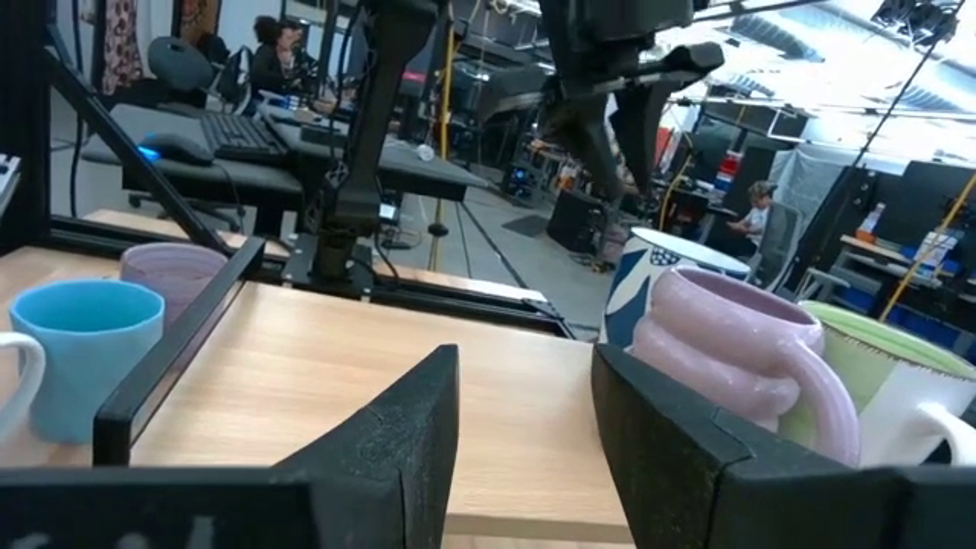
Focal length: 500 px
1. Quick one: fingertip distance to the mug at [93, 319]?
413 millimeters.
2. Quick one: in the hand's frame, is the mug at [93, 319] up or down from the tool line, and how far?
Down 109 millimeters.
